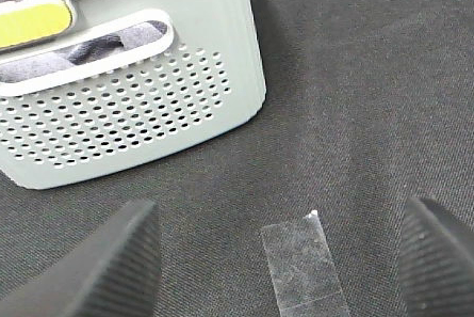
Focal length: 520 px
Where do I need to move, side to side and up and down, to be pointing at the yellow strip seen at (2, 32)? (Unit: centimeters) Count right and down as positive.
-15.3, -0.1
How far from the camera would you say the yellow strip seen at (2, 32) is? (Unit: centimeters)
29.9
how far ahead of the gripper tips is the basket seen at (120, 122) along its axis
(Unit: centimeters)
26.2
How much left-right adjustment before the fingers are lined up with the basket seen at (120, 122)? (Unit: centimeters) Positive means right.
-11.4
